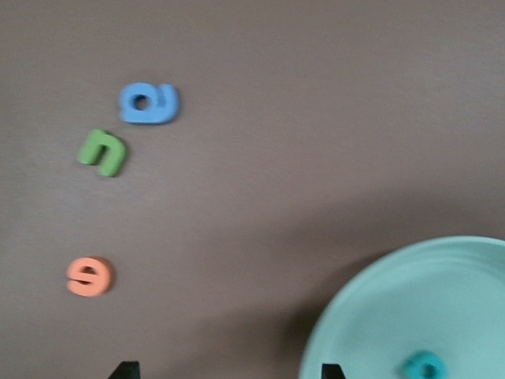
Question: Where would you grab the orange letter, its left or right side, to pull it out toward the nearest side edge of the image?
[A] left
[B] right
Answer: [A]

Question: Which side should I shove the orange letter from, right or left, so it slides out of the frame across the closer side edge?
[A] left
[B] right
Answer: [B]

